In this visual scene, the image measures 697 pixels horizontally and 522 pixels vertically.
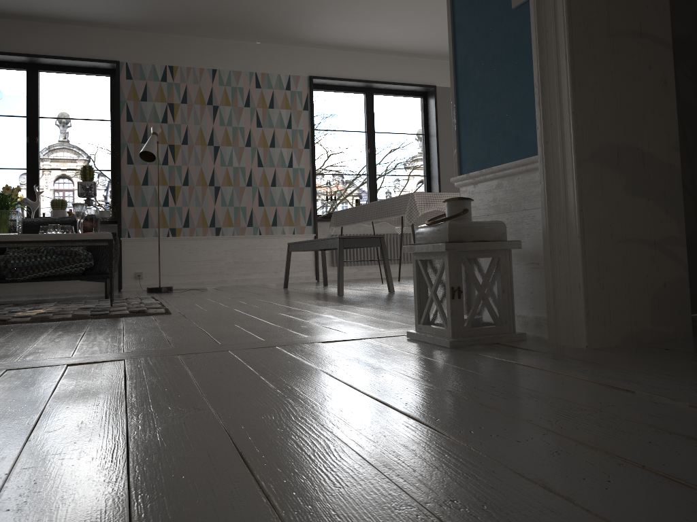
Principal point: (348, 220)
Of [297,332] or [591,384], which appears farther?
[297,332]

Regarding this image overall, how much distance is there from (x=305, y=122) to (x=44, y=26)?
312 cm

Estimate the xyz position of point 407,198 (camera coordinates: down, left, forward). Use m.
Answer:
(-0.17, -0.47, 4.82)

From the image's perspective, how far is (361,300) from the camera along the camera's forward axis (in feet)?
13.0

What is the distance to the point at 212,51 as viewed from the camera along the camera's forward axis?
730cm

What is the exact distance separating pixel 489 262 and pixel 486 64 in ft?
2.54

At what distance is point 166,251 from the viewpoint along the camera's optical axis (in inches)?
273

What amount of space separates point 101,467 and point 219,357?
0.95m

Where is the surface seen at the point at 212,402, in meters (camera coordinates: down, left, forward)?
(0.38, 0.28, 1.24)

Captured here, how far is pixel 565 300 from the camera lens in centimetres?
181

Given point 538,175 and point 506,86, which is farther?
point 506,86

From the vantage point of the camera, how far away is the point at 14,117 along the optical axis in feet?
112

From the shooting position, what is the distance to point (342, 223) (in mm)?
6211

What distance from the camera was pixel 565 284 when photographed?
181 centimetres

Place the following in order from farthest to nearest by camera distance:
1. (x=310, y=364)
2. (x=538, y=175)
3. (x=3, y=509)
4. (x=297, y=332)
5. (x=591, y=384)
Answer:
(x=297, y=332) > (x=538, y=175) > (x=310, y=364) > (x=591, y=384) > (x=3, y=509)

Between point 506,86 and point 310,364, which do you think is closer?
point 310,364

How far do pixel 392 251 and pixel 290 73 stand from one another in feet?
8.83

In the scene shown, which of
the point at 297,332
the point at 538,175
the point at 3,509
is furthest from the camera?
the point at 297,332

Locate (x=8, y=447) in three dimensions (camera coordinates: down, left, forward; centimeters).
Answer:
(37, 55, 98)

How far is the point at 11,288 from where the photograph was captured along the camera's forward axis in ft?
21.7

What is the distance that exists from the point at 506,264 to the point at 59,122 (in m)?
37.7

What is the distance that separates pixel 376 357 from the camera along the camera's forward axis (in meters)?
1.72

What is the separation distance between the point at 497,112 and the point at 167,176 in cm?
550
